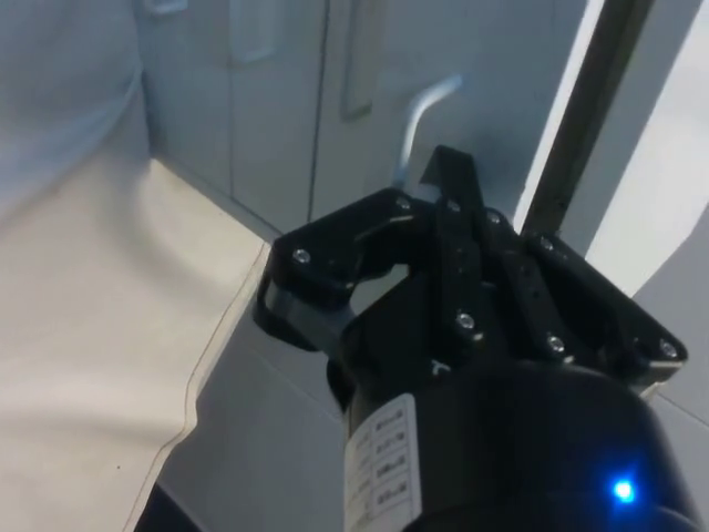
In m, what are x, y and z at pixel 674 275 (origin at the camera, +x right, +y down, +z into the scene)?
(0.494, -0.004, 1.059)

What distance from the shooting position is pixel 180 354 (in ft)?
2.299

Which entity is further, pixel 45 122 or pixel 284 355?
pixel 284 355

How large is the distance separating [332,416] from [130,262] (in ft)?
2.847

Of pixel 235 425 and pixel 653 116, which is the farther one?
pixel 235 425

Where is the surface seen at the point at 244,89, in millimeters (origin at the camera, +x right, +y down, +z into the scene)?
(-68, -115, 411)

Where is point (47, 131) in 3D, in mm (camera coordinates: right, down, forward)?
(-205, -97, 451)

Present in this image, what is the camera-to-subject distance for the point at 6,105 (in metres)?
0.422

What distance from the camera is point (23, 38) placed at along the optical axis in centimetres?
40.8

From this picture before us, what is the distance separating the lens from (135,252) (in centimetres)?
57.1

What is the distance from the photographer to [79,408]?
0.627 m

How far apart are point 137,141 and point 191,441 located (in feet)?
3.900

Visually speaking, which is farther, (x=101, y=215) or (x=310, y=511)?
(x=310, y=511)

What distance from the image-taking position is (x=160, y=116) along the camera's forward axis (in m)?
0.497

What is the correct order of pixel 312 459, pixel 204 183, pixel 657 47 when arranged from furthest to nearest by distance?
pixel 312 459
pixel 204 183
pixel 657 47

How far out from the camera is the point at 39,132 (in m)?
0.447

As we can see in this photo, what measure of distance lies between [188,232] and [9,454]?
0.247 m

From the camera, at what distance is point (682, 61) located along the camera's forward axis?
0.780 ft

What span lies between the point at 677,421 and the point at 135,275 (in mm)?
869

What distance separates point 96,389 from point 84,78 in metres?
0.303

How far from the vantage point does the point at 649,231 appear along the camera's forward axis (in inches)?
14.90

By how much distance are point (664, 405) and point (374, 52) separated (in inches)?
36.78

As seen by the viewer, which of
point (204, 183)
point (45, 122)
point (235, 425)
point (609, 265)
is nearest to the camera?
point (609, 265)
